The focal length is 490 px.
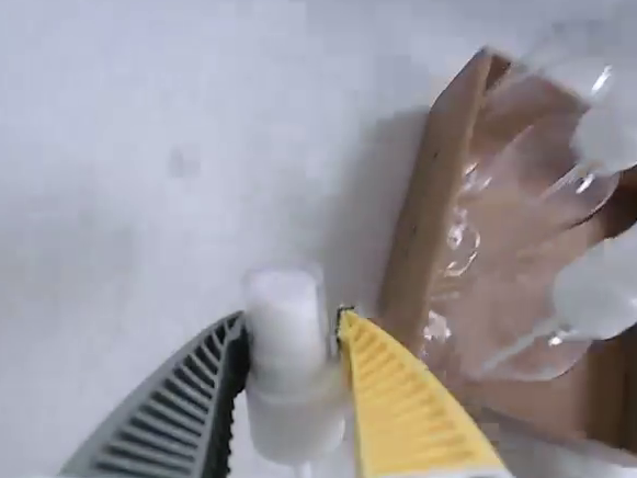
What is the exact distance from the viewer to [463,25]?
0.272 metres

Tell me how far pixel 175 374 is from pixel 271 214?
0.126 m

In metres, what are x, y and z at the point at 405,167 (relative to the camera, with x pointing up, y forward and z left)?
(0.035, 0.244, -0.042)

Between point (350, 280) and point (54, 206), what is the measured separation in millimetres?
129

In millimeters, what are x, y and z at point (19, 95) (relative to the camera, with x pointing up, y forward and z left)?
(61, 211, 128)

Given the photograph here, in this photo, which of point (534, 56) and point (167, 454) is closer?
point (167, 454)

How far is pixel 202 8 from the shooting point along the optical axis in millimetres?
239

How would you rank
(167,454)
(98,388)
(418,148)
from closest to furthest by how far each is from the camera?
(167,454)
(98,388)
(418,148)

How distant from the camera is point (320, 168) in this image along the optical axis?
0.767 feet

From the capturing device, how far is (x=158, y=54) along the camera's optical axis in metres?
0.229

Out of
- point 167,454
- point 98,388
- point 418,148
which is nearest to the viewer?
point 167,454

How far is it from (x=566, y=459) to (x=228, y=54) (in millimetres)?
244

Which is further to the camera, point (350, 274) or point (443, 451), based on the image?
point (350, 274)

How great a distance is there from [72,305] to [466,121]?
0.572ft

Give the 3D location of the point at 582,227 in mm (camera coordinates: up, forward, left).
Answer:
(6, 257, -135)

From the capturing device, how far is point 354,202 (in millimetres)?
234

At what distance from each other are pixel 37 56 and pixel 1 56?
0.015 meters

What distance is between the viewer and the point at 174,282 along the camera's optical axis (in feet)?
0.676

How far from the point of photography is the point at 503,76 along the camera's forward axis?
0.224 metres

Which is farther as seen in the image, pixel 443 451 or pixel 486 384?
pixel 486 384

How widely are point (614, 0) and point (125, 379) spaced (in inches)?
13.37

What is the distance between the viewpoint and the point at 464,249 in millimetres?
236

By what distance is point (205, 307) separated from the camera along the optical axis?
20.6 centimetres
